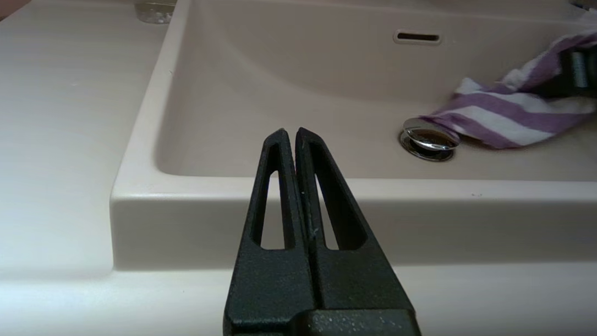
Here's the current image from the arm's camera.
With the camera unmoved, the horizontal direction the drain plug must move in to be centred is left.
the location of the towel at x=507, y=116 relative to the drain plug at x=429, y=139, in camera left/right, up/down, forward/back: 0.09 m to the right, 0.03 m up and 0.01 m back
